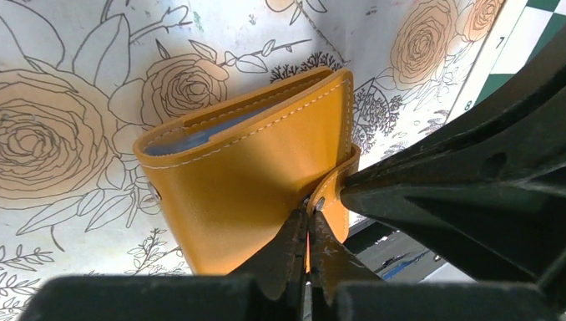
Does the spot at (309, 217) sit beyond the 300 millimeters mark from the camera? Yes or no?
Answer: no
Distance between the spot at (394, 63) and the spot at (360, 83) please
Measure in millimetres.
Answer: 19
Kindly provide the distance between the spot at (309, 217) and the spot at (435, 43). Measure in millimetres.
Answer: 99
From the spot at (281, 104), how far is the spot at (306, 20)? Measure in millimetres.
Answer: 30
